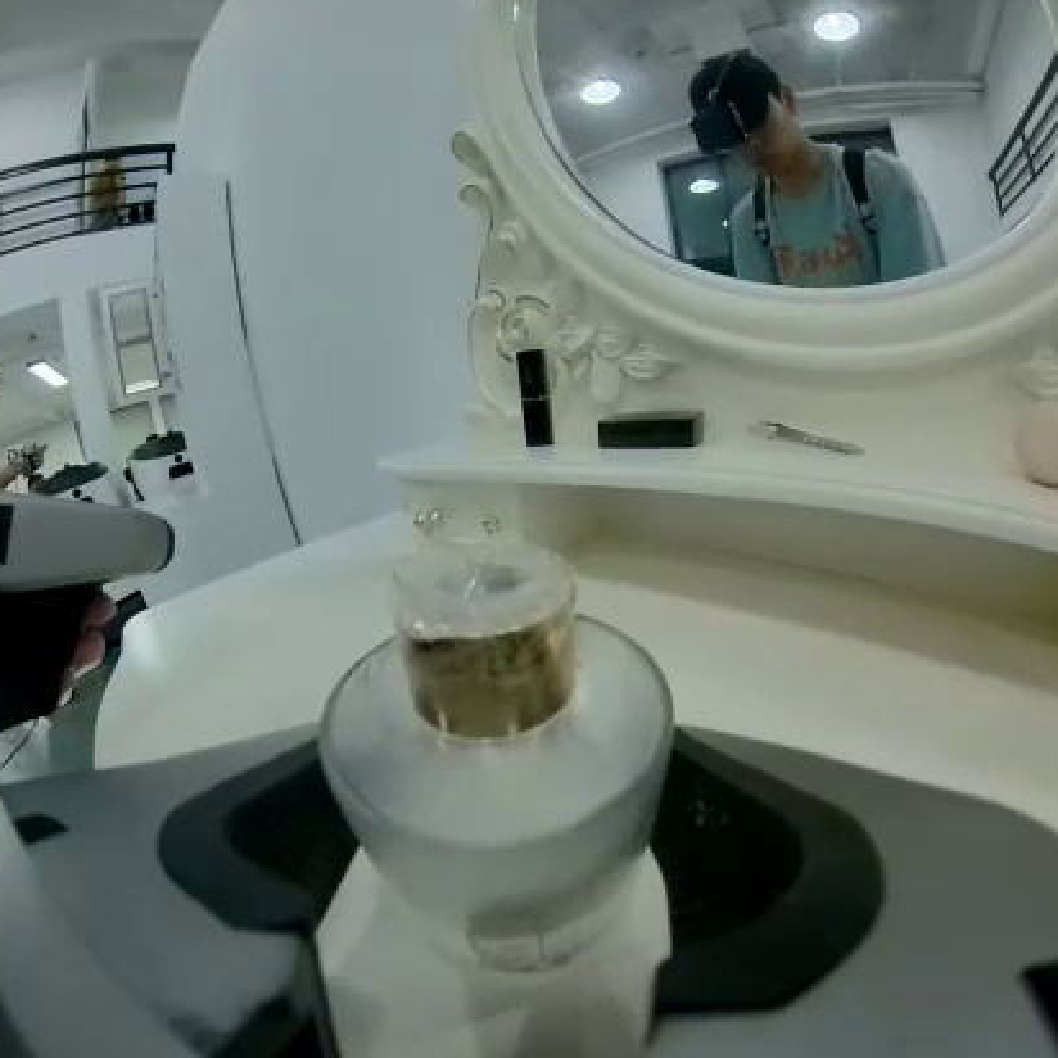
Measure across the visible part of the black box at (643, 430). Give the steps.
True span ≈ 6.5 cm
Edges: (599, 430), (702, 430)
Apparent span = 702 - 599 = 103 px
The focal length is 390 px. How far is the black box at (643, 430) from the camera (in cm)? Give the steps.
Distance from the camera = focal length × true span / apparent span = 390 × 6.5 / 103 = 24.6 cm
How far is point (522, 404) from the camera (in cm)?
29.1
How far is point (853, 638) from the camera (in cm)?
16.6
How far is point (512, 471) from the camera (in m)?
0.254
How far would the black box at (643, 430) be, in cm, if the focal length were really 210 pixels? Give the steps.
Distance from the camera = focal length × true span / apparent span = 210 × 6.5 / 103 = 13.3 cm
